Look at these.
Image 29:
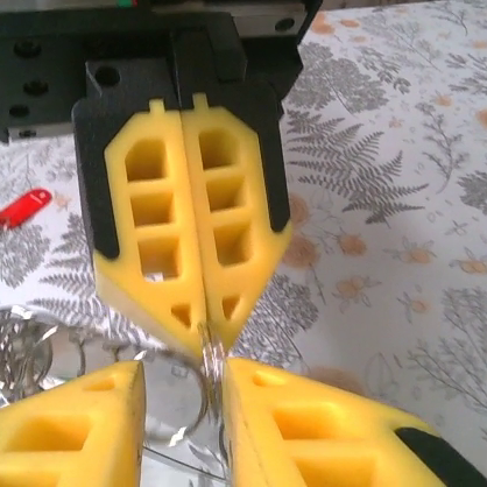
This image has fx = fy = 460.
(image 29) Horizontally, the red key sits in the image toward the left.
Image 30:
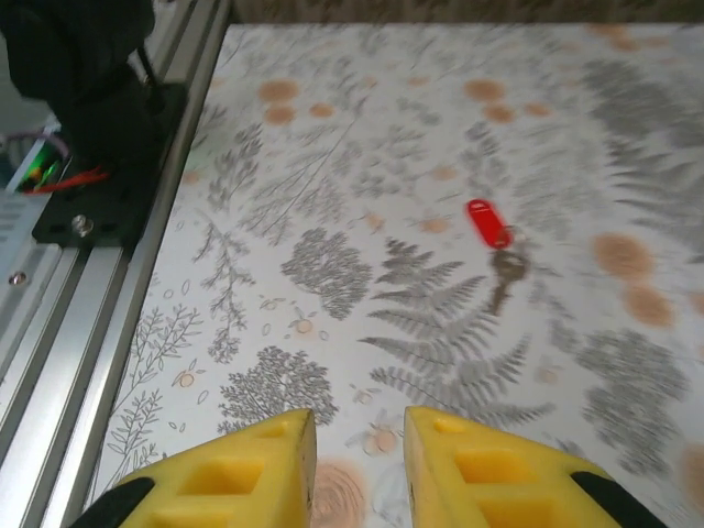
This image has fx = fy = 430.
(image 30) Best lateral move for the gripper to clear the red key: left.
